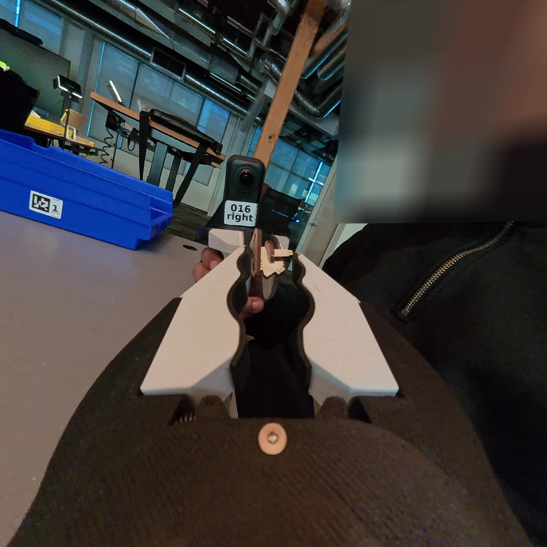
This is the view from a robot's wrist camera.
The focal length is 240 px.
The distance from the camera to the grey table seen at [68, 299] comes out to 242 mm.
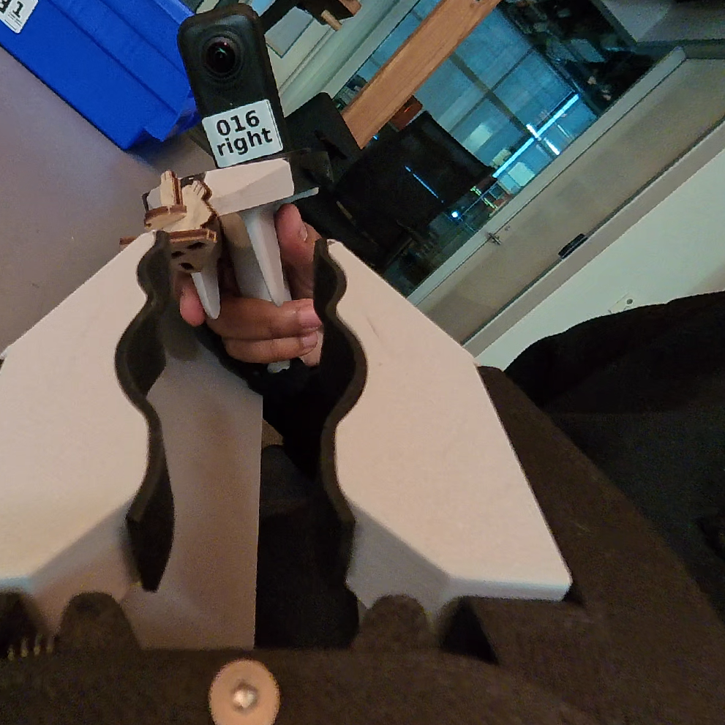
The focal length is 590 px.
The distance from the camera to pixel [603, 502] comes out to 81 mm.
